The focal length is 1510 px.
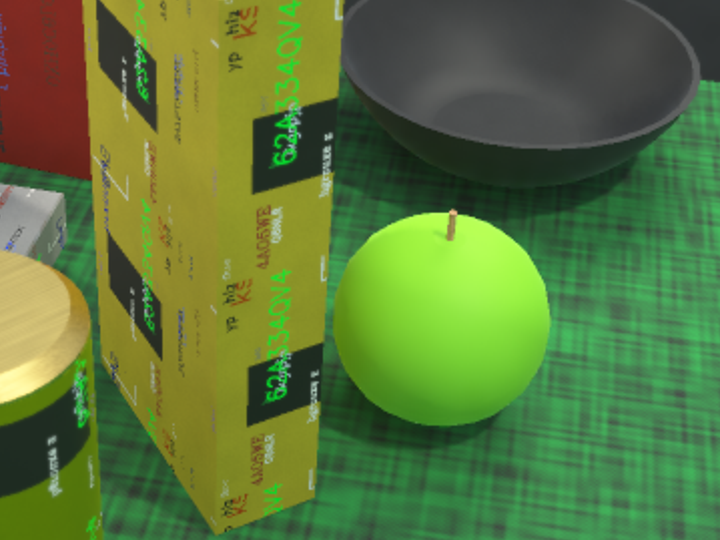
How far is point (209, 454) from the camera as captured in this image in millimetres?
440

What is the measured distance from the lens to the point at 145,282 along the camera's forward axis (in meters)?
0.448

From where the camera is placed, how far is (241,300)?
40.5 centimetres

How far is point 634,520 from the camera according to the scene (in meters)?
0.472

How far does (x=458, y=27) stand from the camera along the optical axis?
670 millimetres

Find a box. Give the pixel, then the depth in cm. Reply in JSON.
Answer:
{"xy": [211, 169], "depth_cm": 37.8}

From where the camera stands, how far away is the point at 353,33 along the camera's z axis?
2.063ft
